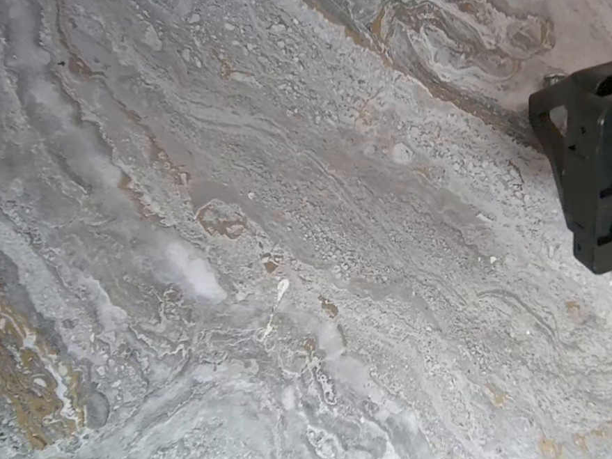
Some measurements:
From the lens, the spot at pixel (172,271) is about 0.240 m away.
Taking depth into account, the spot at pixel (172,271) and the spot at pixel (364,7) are 0.154 m apart.
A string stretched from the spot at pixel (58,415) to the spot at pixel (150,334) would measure 0.049 m.
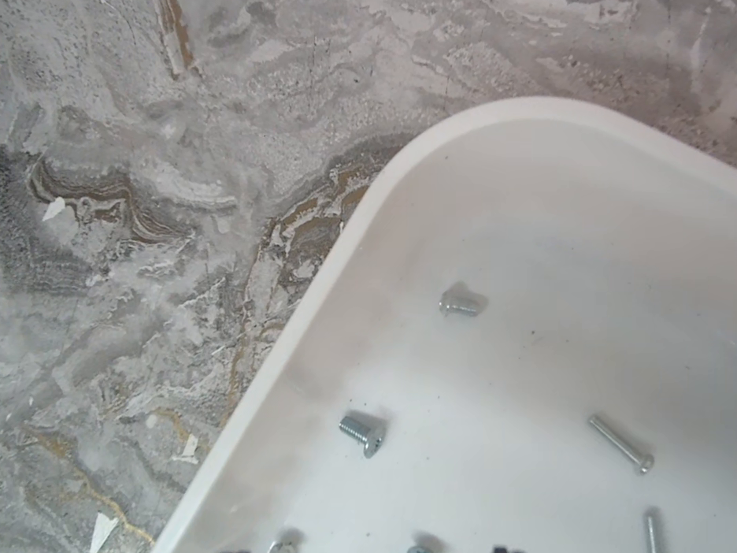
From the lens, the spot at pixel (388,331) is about 0.198 m away.
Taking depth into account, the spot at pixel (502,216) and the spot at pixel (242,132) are 0.117 m apart.
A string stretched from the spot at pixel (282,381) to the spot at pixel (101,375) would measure 0.124 m.
